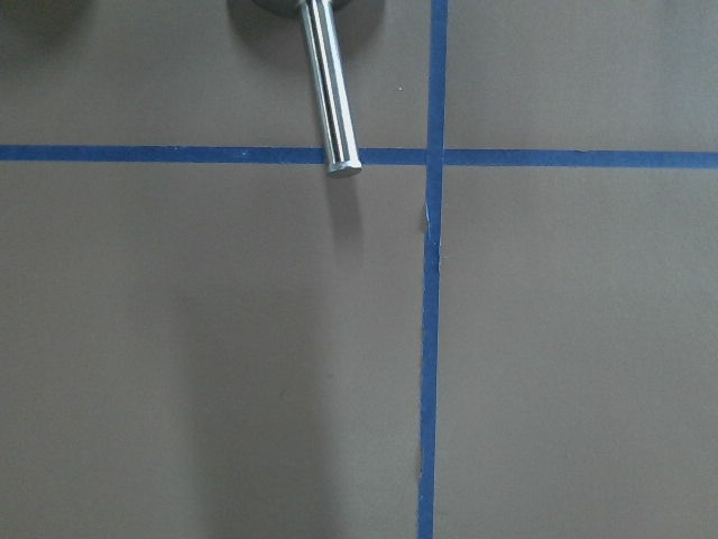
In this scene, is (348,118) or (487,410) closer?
(348,118)

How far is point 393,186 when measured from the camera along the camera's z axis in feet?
1.05

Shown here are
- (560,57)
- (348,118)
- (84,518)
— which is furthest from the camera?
(84,518)

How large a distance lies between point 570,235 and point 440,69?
129 mm

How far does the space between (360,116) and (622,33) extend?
0.17 m

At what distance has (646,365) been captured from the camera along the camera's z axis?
12.68 inches

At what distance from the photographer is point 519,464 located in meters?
0.33

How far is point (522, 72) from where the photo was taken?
315 millimetres

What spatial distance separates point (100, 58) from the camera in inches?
12.70

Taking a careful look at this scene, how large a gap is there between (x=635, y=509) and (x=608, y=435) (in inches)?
2.01

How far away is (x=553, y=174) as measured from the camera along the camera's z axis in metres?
0.32

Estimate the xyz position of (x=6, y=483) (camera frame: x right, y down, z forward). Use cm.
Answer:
(-23.4, 14.2, 34.0)

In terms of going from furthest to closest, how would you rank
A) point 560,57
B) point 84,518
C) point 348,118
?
point 84,518, point 560,57, point 348,118

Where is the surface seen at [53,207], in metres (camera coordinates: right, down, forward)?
(-0.195, -0.038, 0.329)

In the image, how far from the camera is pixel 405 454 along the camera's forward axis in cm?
33.0

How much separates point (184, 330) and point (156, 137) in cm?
12.3

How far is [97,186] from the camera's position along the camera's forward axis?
1.074 feet

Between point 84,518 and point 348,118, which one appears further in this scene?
point 84,518

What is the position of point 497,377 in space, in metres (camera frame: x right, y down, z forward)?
(0.086, 0.069, 0.325)

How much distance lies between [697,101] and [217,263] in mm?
310

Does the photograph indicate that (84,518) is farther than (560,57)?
Yes

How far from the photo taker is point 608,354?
1.058 feet

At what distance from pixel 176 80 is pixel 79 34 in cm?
6.8
